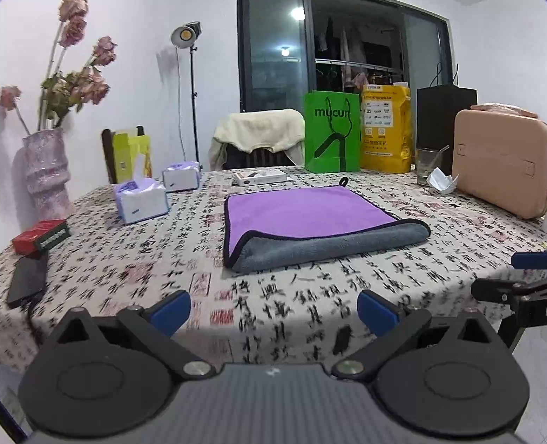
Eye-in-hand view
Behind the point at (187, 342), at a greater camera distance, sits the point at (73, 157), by 0.48 m.
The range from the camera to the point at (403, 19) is 1.89 m.
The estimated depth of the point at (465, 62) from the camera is 1.95 m.
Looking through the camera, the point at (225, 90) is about 1.90 m away.
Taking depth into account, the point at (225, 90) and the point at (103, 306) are 2.04 m apart.
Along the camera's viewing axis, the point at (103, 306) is 0.23 m out.
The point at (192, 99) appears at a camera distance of 1.74 m.
